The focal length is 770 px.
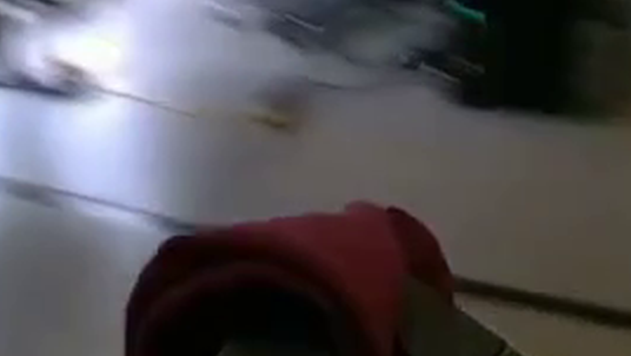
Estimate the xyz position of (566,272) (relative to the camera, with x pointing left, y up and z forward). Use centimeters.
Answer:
(-68.0, -25.5, 211.4)

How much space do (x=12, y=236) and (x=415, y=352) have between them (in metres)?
2.585

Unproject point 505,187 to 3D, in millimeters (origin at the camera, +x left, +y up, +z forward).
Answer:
(-608, -28, 2491)

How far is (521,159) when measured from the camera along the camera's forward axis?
2.624m

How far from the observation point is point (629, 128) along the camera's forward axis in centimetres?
276.3

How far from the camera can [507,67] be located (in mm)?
2837

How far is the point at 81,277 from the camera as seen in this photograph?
224.5 cm

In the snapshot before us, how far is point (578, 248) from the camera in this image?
219.2 cm

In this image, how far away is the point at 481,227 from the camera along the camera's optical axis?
7.580ft

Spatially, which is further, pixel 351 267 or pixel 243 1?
pixel 243 1

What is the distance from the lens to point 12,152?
2.920 m

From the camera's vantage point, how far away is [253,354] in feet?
0.238

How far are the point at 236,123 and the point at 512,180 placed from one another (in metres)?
1.076

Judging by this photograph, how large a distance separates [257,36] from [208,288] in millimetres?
3702

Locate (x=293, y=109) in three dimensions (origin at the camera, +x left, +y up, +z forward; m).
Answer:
(0.092, 0.275, 3.059)

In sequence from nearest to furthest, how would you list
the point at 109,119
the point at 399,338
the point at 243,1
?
the point at 399,338 → the point at 109,119 → the point at 243,1

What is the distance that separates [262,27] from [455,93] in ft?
4.039

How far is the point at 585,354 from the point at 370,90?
1.578 meters

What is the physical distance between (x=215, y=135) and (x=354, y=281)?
2.872 m

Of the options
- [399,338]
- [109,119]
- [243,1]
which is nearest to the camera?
[399,338]

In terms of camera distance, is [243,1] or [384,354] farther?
[243,1]

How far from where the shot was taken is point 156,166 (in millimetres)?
2764
